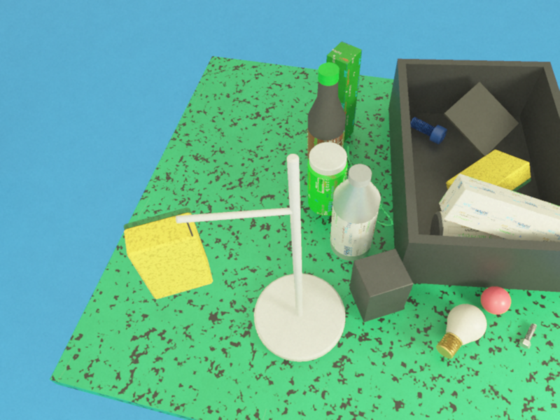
distance from the surface at (x=166, y=10) to the ball at (x=495, y=300) is roughly 212.6cm
The bottle at (x=354, y=214) lies at roughly 67.6cm from the camera.
The camera is separated from the surface at (x=451, y=407) by 65.1cm.
In this photo, of the ball at (x=495, y=300) and the bolt at (x=430, y=130), the one closer to the camera is the ball.
Given the surface at (x=489, y=282) and the surface at (x=11, y=54), the farther one from the lens is the surface at (x=11, y=54).
